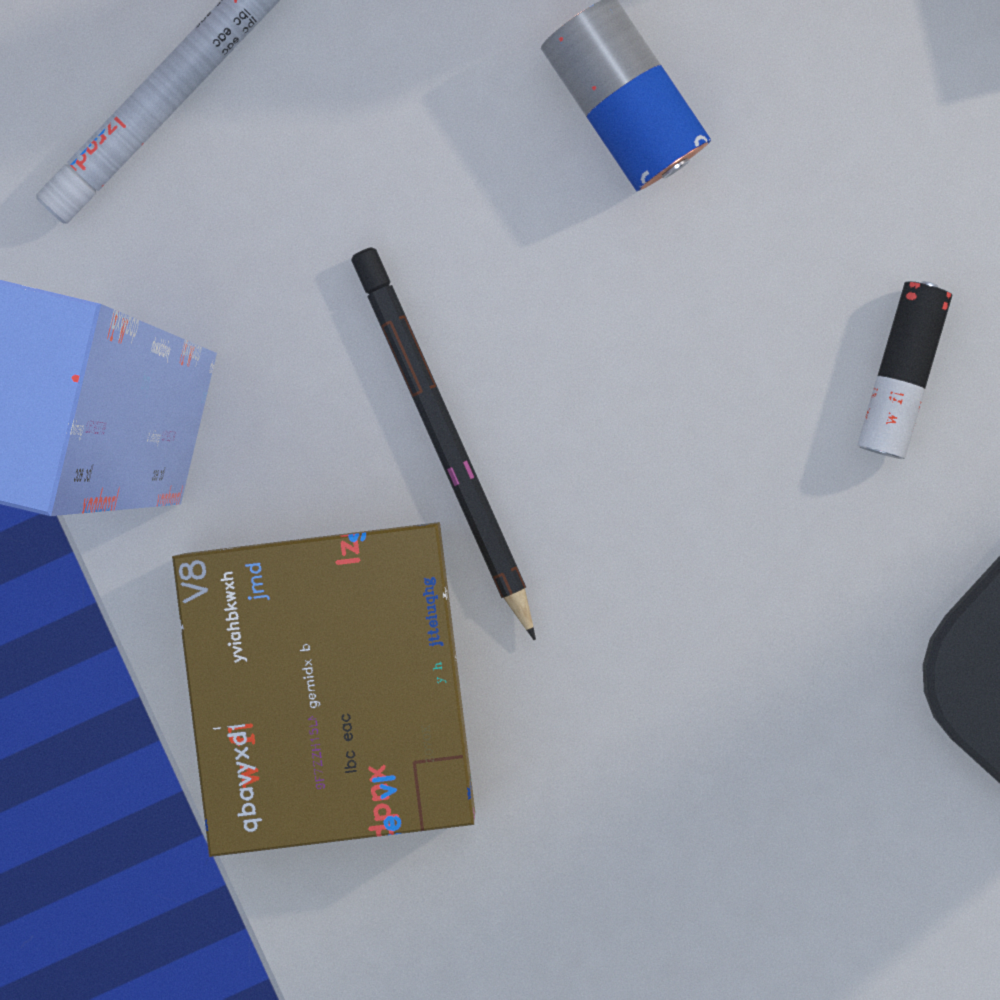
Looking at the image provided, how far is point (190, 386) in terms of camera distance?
0.64 meters

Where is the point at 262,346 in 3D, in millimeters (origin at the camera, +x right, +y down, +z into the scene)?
(-70, -45, 675)

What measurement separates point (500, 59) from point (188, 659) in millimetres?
197

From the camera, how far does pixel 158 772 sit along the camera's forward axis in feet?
4.31

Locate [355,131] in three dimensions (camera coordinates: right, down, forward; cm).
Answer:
(-4.2, -10.8, 67.4)

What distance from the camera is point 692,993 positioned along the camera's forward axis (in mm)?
677

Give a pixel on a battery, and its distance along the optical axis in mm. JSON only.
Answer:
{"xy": [905, 369], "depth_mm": 660}

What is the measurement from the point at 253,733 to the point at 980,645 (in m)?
0.21

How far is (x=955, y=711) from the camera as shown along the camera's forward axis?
2.183 ft

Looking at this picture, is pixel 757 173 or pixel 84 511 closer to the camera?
pixel 84 511

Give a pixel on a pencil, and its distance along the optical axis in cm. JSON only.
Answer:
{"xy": [443, 433], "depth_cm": 66.7}

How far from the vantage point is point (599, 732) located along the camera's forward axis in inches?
26.60

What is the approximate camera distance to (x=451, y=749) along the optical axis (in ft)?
2.13

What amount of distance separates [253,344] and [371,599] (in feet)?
0.28

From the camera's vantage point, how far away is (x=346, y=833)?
0.65m

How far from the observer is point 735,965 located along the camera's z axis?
2.219 ft

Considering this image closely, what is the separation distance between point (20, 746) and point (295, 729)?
705 mm
